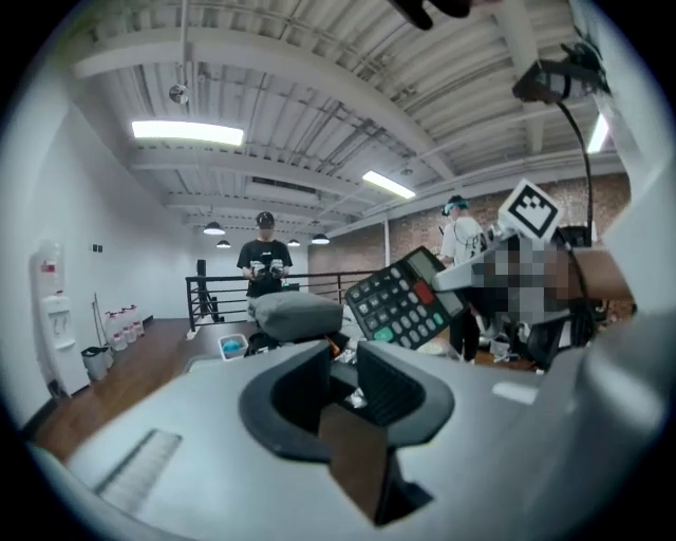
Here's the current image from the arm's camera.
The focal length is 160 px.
Query: From where this photo was taken, how far away is point (333, 413)? Use a full sentence.
Result: Point (333, 413) sits 0.30 metres from the camera.
Query: camera to point (201, 218) distance pls
Use a full sentence.
Result: The estimated depth of point (201, 218) from the camera is 4.00 metres.
Query: What's the depth of point (396, 223) in this frame? Use a full sentence.
Result: The depth of point (396, 223) is 3.95 metres.
Query: Find the distance between point (340, 334) and point (279, 165). Use a full sentence.
Result: Measured in 3D, the distance from point (340, 334) to point (279, 165) is 2.91 metres.
